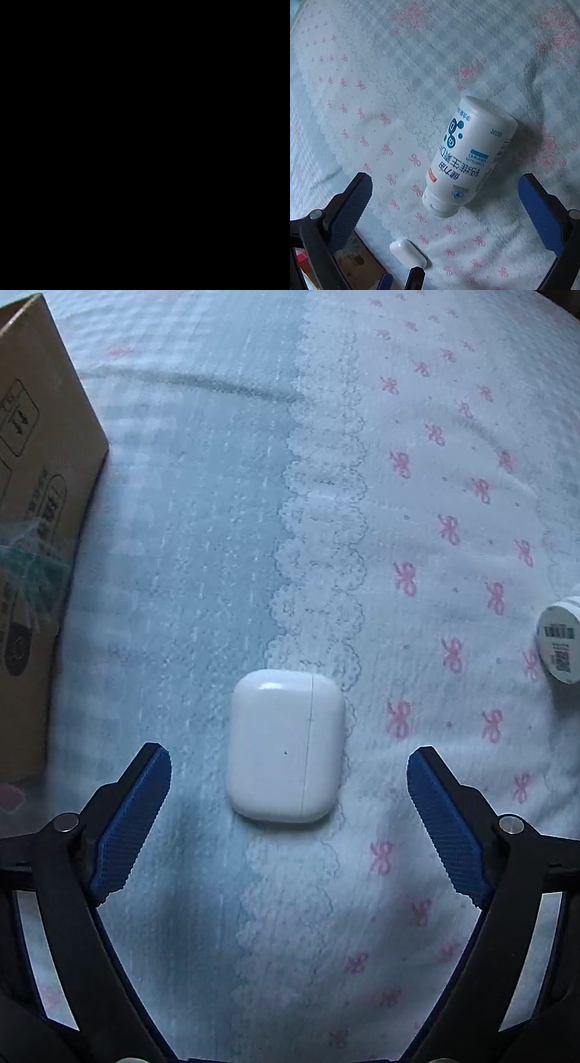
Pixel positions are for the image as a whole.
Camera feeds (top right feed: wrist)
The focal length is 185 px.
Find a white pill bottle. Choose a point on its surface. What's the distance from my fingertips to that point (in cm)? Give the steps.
Where the fingertips would meet: pixel (445, 175), depth ≈ 12.9 cm
White pill bottle: pixel (469, 156), depth ≈ 12.4 cm
Forward = object depth - fingertip depth = 12.4 - 12.9 = -0.5 cm
Right of the fingertips ≈ 1.6 cm
Down from the fingertips ≈ -1.5 cm
Total distance = √(forward² + right² + down²) = √((-0.5)² + 1.6² + (-1.5)²) = 2.2 cm
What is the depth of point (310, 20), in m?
0.274
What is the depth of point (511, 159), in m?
0.154
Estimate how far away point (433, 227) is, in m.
0.197
